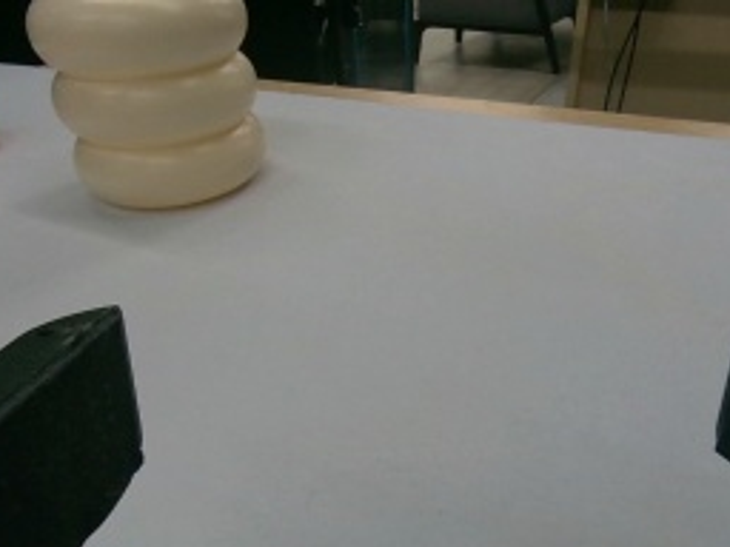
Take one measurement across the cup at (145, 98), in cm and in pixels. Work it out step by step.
Actual span ≈ 9.9 cm
Edge pixels: (54, 110), (255, 85)
Apparent span = √((255 − 54)² + (110 − 85)²) = 203 px
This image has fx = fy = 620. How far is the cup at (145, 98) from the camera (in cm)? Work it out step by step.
Distance from the camera = focal length × actual span / apparent span = 620 × 9.9 / 203 = 30.2 cm
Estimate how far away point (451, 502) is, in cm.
16.7
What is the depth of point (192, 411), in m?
0.200
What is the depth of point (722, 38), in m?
1.269
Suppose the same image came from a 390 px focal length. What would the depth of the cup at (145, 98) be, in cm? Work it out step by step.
Distance from the camera = focal length × actual span / apparent span = 390 × 9.9 / 203 = 19.0 cm
